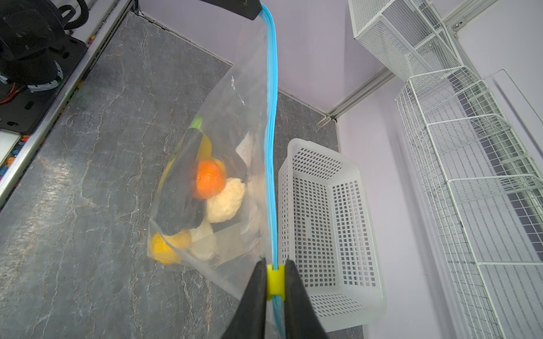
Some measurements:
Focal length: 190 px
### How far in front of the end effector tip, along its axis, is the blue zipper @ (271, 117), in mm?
Approximately 38 millimeters.

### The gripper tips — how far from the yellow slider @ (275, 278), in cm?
Approximately 1.0 centimeters.

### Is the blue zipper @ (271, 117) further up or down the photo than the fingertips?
Up.

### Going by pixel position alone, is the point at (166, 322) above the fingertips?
No.

